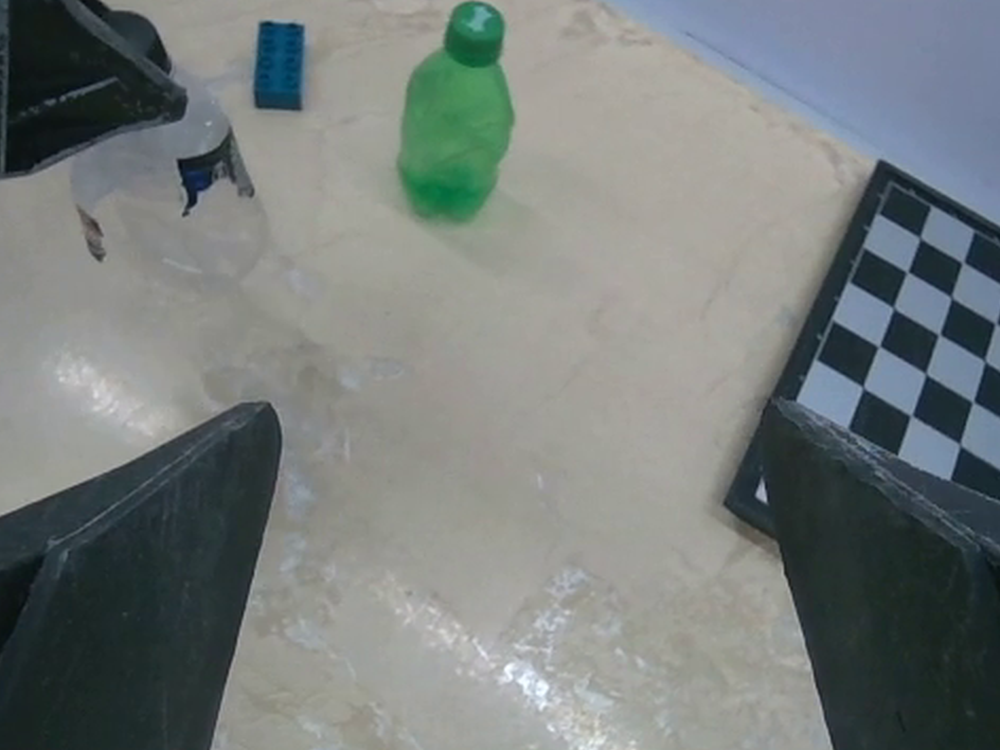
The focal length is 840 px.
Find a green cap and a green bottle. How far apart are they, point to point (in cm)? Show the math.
Green cap: at (473, 41), depth ≈ 42.7 cm
Green bottle: at (458, 106), depth ≈ 45.8 cm
Offset across the image ≈ 2.8 cm
Depth offset = 45.8 − 42.7 = 3.1 cm
Total distance = √(offset across the image² + depth offset²) = √(2.8² + 3.1²) = 4.2 cm
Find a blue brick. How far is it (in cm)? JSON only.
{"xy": [280, 54], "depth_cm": 57.4}
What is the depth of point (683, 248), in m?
0.586
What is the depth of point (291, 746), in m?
0.406
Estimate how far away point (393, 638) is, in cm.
43.7
